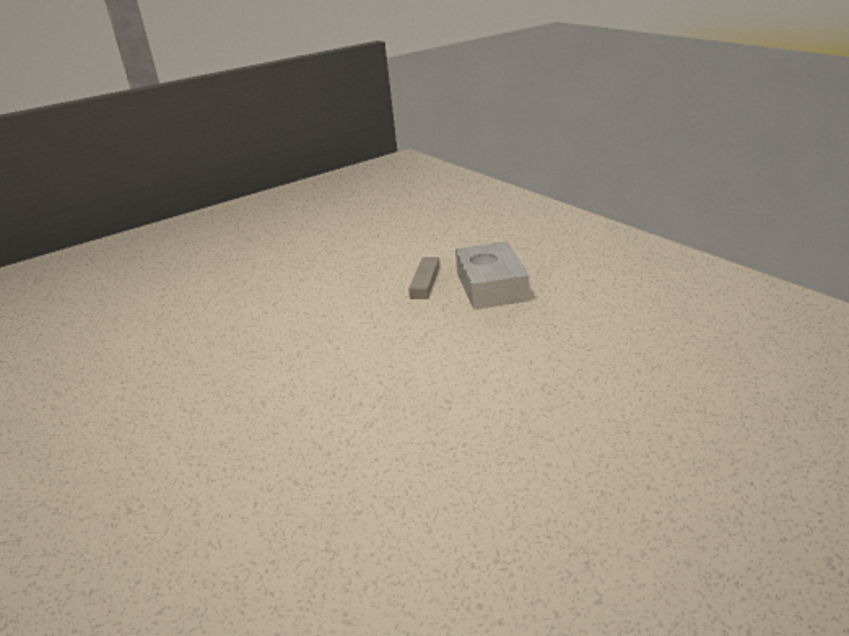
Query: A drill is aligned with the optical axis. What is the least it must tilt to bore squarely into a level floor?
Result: 60°
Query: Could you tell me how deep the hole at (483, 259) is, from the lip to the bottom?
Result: 3 mm
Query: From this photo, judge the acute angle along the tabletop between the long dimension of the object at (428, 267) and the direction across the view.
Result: 79°
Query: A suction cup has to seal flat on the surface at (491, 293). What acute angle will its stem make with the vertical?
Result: 90°
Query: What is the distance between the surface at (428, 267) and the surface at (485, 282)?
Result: 95 mm
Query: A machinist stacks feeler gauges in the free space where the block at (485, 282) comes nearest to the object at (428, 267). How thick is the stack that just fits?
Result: 21 mm
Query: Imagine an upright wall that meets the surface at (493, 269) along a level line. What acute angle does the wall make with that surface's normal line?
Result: 5°
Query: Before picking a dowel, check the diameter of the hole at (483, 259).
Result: 28 mm
